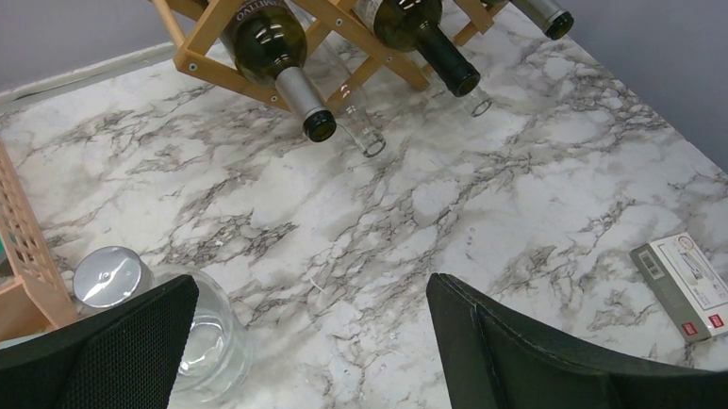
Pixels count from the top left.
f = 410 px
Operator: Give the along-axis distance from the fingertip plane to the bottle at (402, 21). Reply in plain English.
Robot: Depth-wise, along the approach, the bottle at (402, 21) lies in front of the fingers by 341 millimeters.
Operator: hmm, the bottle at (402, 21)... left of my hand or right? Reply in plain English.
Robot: With respect to the fingers, the bottle at (402, 21) is located on the right.
